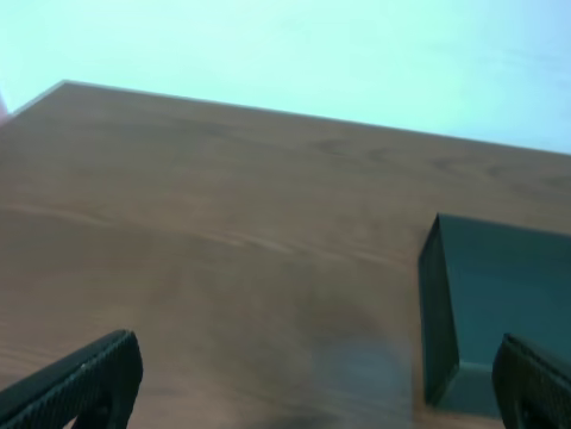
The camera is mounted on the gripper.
What's farther from the viewpoint: the surface at 446,308 or the surface at 45,216?
1: the surface at 45,216
2: the surface at 446,308
Answer:
1
How much depth separates the surface at 290,253 from the surface at 478,89?
1: 12.5 centimetres
2: 18.7 centimetres
Answer:
2
Check which of the surface at 447,30 and the surface at 52,76 is farther from the camera.
1: the surface at 447,30
2: the surface at 52,76
Answer:
2
What distance is the surface at 69,76 from the camera at?
1: 160.4 centimetres
2: 78.7 centimetres
Answer:
2
